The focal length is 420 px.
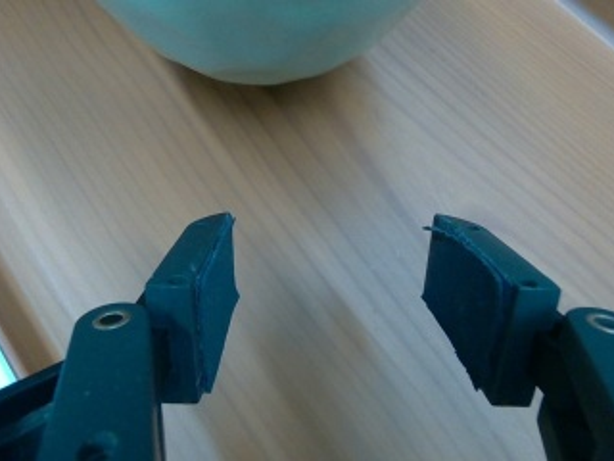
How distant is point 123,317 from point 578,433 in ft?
0.237

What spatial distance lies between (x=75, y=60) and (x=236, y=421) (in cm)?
14.4

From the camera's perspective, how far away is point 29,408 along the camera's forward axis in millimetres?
63

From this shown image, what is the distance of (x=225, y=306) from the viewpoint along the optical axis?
0.300 ft

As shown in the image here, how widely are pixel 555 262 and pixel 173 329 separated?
13.4cm

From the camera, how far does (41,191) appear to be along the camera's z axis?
0.454ft

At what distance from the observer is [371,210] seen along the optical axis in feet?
0.486

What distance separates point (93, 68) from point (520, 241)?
17.1cm

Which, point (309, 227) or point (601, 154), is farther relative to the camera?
point (601, 154)

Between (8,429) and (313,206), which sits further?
(313,206)

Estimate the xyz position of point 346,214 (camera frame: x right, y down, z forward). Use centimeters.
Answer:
(1.4, -0.6, 14.7)

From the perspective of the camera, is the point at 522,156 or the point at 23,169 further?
the point at 522,156

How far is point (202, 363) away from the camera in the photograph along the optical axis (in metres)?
0.076

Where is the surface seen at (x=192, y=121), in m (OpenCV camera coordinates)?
(-0.042, -0.040, 0.153)

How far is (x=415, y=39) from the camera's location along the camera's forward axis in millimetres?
177

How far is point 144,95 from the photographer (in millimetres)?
155

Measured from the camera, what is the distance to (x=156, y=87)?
15.7cm

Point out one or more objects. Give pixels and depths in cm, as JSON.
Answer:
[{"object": "tray", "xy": [369, 193], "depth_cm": 15.0}]
